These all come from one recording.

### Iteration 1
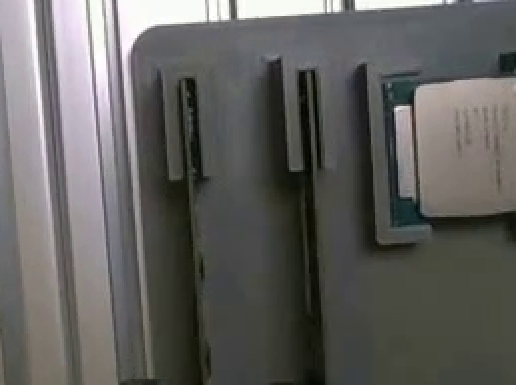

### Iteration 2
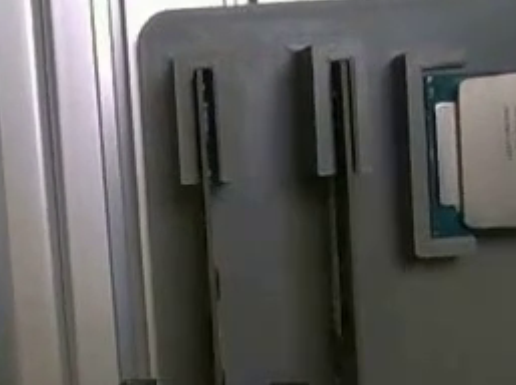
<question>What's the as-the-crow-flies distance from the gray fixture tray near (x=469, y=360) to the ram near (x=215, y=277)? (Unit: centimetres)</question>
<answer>They're about 7.9 cm apart.</answer>
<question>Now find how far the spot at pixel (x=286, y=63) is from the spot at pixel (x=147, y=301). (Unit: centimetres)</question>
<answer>It's about 8.2 cm.</answer>
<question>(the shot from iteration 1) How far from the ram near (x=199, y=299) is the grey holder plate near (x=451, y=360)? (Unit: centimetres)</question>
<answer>Best guess: 8.8 cm.</answer>
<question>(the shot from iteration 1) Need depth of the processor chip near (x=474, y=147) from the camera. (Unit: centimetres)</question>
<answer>Depth: 25.6 cm.</answer>
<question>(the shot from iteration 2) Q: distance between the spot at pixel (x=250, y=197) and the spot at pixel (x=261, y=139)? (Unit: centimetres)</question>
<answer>It comes to 1.7 cm.</answer>
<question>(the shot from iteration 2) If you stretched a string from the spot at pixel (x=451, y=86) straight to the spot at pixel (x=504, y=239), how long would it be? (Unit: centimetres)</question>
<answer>5.0 cm</answer>
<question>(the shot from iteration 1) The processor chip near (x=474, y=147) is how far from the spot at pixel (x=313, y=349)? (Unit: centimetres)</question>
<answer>approx 8.1 cm</answer>
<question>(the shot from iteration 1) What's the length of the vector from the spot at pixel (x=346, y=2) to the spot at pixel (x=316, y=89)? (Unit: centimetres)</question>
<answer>Just about 4.9 cm.</answer>
